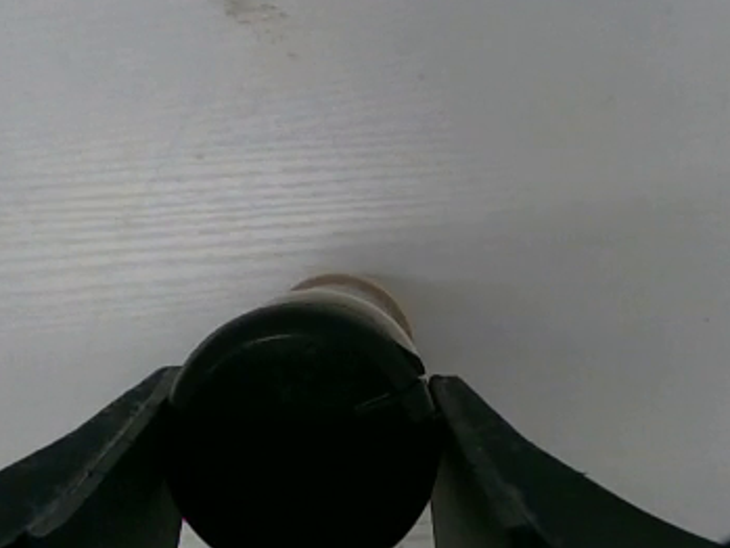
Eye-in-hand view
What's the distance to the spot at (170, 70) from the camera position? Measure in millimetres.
It's 244 millimetres away.
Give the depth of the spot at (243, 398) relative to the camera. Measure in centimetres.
It's 11.8 centimetres away.
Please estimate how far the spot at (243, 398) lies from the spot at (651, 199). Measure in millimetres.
~174 millimetres
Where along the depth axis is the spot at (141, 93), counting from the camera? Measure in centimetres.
Around 24.4 centimetres.
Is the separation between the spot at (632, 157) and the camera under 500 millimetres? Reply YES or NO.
YES
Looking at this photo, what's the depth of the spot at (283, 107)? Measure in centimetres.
Maybe 24.6 centimetres.
